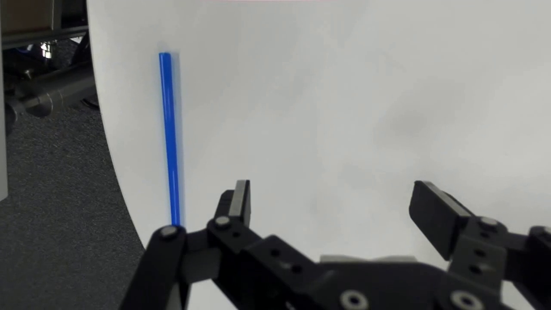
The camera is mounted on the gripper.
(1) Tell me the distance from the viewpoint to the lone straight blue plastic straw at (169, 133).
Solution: Roughly 9.5 in.
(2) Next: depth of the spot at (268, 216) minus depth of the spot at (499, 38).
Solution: 3.7 in.
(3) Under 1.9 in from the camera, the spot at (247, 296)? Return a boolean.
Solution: False
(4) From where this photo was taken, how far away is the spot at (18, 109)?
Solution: The spot at (18, 109) sits about 10.9 in away.
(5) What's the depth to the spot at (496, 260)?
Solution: 3.4 in.
